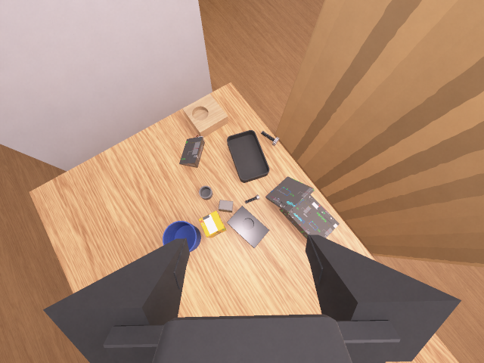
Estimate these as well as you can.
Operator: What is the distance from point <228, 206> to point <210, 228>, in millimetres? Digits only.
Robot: 83
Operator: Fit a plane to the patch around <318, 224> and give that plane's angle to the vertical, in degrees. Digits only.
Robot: 90
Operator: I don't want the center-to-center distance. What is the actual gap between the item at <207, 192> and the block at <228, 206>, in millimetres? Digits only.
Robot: 24
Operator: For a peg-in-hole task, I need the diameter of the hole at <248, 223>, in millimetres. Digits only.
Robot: 26
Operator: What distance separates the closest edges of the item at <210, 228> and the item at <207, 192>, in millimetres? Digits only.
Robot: 46
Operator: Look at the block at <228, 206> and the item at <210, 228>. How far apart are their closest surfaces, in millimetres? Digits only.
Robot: 11
